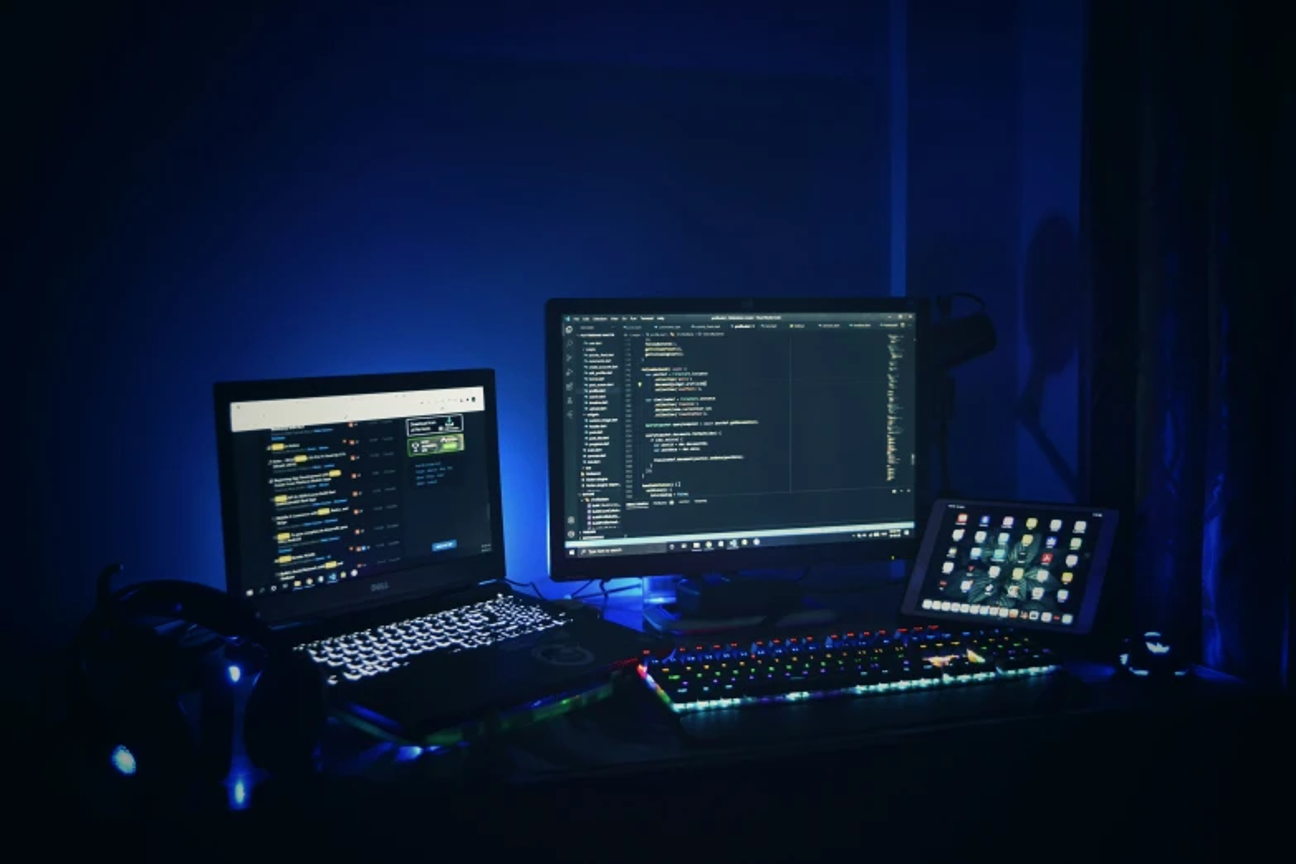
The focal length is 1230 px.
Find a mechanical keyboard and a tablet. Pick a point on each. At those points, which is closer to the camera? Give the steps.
Mechanical keyboard: pixel (838, 666), depth ≈ 126.2 cm
Tablet: pixel (1012, 565), depth ≈ 144.5 cm
Compare the depths: 126.2 < 144.5
Closer: mechanical keyboard
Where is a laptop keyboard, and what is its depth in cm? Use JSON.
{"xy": [429, 638], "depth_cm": 134.0}
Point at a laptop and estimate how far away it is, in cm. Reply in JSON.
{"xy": [398, 552], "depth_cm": 144.7}
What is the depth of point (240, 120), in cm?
151.5
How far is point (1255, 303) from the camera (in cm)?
138.0
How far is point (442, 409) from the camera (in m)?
1.480
